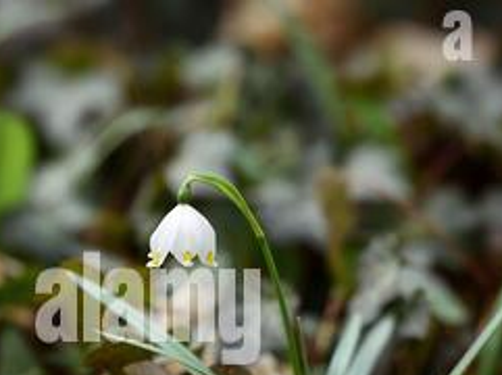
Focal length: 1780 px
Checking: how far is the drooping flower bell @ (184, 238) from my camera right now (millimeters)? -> 545mm
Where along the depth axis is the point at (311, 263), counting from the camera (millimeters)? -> 832mm
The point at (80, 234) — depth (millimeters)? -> 849mm
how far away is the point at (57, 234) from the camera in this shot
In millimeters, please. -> 832mm
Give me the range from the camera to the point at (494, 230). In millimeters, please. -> 848mm
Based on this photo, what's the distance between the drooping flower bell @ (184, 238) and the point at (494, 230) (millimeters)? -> 340mm
